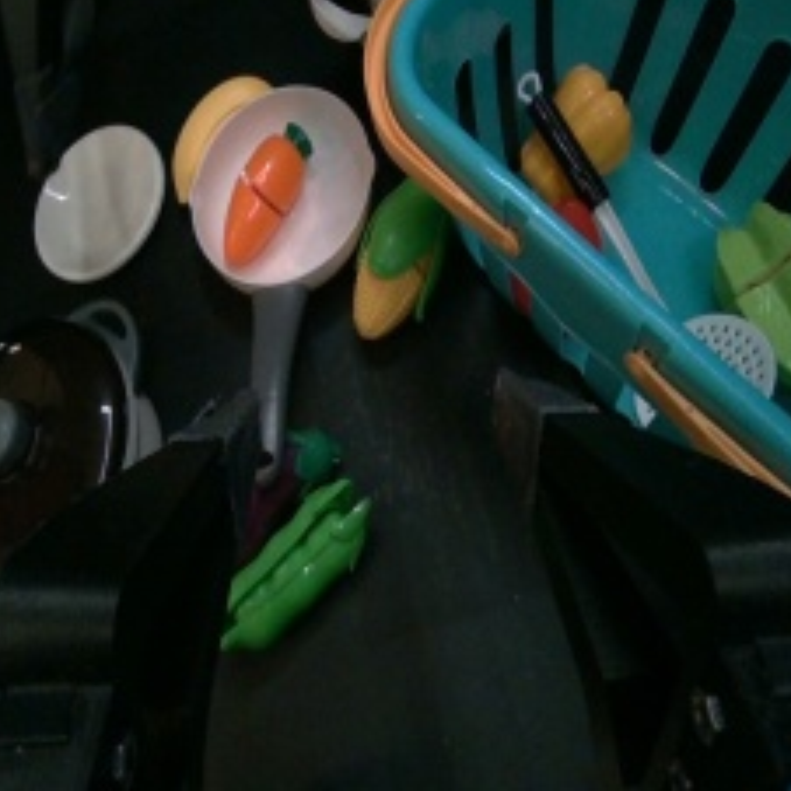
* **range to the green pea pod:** 28 centimetres
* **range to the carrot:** 35 centimetres
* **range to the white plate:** 41 centimetres
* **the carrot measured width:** 3 centimetres
